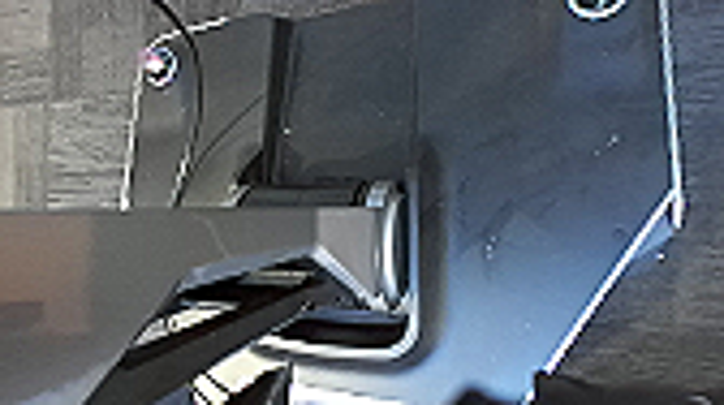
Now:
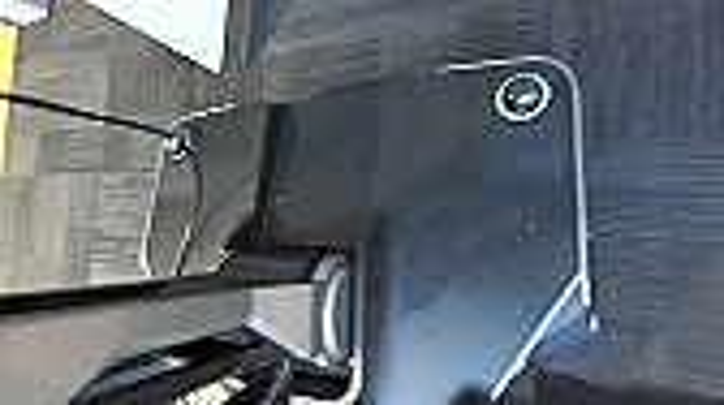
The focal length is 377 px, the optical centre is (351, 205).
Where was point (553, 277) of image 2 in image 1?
[641, 196]
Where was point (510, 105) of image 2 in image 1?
[583, 1]
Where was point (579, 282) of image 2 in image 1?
[673, 198]
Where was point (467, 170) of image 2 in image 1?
[532, 79]
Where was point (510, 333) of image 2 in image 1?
[593, 261]
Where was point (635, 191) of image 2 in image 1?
hidden
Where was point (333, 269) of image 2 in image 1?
[388, 193]
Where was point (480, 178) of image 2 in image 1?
[548, 88]
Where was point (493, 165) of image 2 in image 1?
[564, 72]
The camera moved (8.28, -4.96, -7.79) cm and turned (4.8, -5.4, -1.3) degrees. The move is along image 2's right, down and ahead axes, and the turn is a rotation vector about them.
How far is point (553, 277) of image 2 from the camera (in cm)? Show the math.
Match in image 1: (641, 196)
Lens distortion: small
Corrected for the turn = (641, 196) rotated by (-4.8, 5.4, 1.3) degrees = (703, 236)
Shift in x = 703 − 553 = 150 px
Pixels from centre = 703 − 351 = 352 px
Depth = (focal length × move right − pixels from centre × move ahead) / shift = (377 × 8.28 − 352 × (-7.79)) / 150 = (3121.56 − (-2742.08)) / 150 = 5863.64 / 150 = 39.1 cm
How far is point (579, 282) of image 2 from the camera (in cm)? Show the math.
Match in image 1: (673, 198)
Lens distortion: small
Corrected for the turn = (673, 198) rotated by (-4.8, 5.4, 1.3) degrees = (741, 239)
Shift in x = 741 − 579 = 162 px
Pixels from centre = 741 − 351 = 390 px
Depth = (focal length × move right − pixels from centre × move ahead) / shift = (377 × 8.28 − 390 × (-7.79)) / 162 = (3121.56 − (-3038.1)) / 162 = 6159.66 / 162 = 38.0 cm
